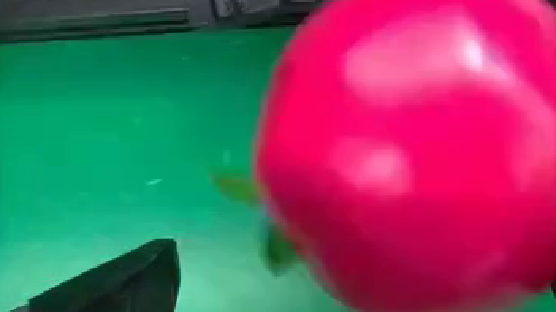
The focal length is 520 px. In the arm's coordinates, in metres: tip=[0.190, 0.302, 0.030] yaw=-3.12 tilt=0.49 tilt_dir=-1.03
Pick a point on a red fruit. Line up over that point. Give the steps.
Red fruit: pixel (436, 159)
Spot straight below the gripper: (372, 266)
Error right in the image: about 0.015 m
Error up in the image: about 0.020 m
Image right, in the arm's axes = (cos(yaw), sin(yaw)) = (cos(-3.12), sin(-3.12)) = (-1.000, -0.022)
Image up, in the arm's axes = (-sin(yaw), cos(yaw)) = (0.022, -1.000)
Move = error right * image right + error up * image up = 0.015 * (-1.000, -0.022) + 0.020 * (0.022, -1.000) = (-0.015, -0.020) m
Target = tip + move = (0.190, 0.302) + (-0.015, -0.020) = (0.175, 0.282) m
Length of the move = sqrt((-0.015)^2 + (-0.020)^2) = 0.025 m
Already lined up (within 0.02 m)? 0.025 >= 0.02, so no
